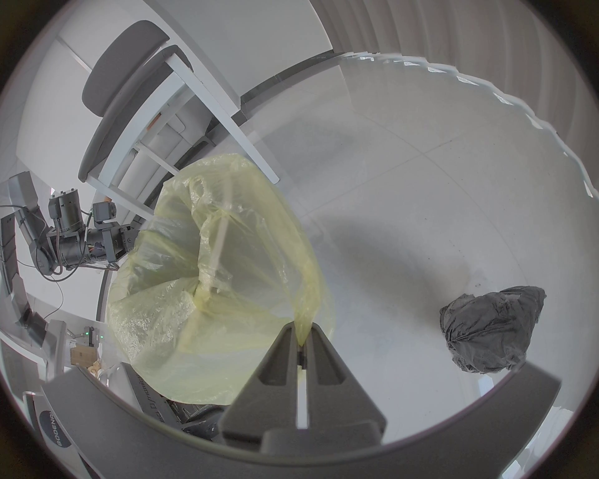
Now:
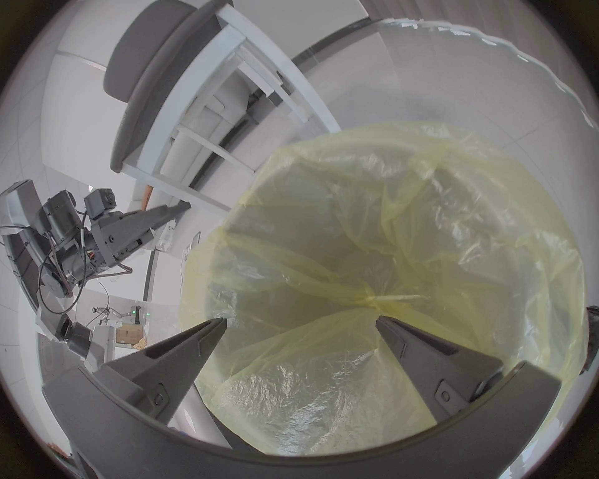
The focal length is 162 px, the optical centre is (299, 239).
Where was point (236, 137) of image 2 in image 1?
[196, 157]
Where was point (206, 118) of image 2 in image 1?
[167, 136]
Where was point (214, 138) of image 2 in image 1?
[172, 157]
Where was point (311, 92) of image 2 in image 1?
[234, 127]
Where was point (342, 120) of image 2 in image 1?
[277, 147]
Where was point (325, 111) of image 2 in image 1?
[247, 141]
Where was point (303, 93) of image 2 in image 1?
[228, 127]
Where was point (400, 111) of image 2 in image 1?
[323, 138]
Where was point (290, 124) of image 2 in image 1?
[239, 149]
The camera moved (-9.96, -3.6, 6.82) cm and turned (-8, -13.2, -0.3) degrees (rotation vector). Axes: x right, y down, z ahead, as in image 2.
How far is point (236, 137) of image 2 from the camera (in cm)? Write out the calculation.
Match in image 1: (196, 157)
Lens distortion: too large to triangulate
Depth ≈ 120.2 cm
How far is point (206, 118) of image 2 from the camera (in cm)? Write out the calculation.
Match in image 1: (167, 136)
Lens distortion: too large to triangulate
Depth ≈ 81.7 cm
